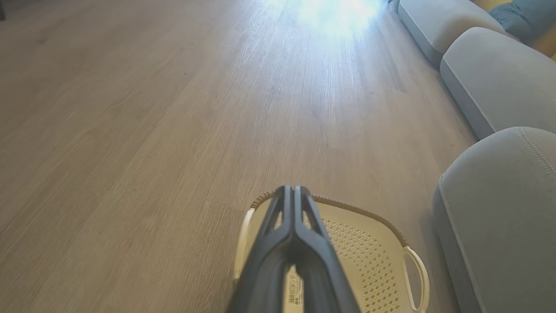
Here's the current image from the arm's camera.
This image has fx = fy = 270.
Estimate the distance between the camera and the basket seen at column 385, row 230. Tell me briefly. The depth is 501 mm.
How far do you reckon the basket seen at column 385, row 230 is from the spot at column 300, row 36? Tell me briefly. ~1208 mm
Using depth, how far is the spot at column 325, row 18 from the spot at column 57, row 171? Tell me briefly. roughly 1680 mm
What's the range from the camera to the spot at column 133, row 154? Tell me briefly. Around 658 mm.
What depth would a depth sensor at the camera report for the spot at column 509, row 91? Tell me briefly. About 1015 mm.
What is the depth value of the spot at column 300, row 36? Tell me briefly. 1430 mm from the camera.
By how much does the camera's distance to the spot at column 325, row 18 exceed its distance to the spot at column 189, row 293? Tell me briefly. Estimated 1285 mm.
